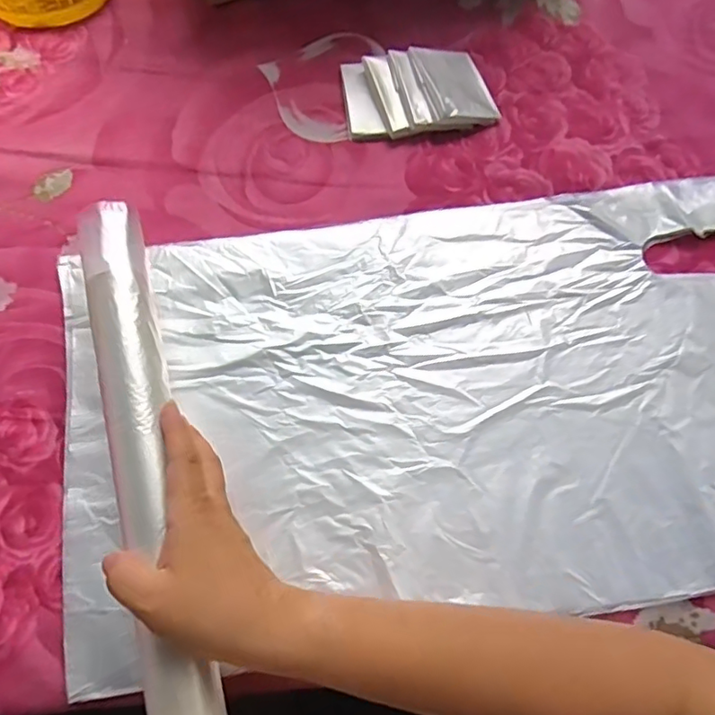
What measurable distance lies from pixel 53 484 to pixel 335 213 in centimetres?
29.6

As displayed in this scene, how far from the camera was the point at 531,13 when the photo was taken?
556 millimetres

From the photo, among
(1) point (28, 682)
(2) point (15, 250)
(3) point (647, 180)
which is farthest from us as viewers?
(3) point (647, 180)

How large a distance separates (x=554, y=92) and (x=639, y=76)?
0.080 metres

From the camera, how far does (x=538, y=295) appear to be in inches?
17.64

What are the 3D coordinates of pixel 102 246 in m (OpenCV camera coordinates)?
(-0.169, -0.073, 0.371)

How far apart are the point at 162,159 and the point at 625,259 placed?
0.395 meters

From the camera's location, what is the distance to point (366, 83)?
0.511m

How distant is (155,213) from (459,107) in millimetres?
274

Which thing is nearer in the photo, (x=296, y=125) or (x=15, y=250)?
(x=15, y=250)

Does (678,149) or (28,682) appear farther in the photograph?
(678,149)

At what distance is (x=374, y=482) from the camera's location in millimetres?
392

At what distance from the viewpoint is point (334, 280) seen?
44.4 cm

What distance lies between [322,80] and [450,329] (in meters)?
0.269

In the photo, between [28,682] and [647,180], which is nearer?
[28,682]

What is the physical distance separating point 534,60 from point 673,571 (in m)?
0.450

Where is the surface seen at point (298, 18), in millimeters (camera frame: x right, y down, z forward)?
(-56, -324, 542)

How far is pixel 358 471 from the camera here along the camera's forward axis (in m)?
0.395

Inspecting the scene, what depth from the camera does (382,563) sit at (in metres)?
0.372

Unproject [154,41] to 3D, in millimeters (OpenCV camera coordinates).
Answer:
(-191, -296, 529)

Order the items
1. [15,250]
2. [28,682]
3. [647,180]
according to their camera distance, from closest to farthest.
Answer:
1. [28,682]
2. [15,250]
3. [647,180]

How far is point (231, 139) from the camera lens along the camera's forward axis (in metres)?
0.496

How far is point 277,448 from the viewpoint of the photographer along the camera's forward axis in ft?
1.304
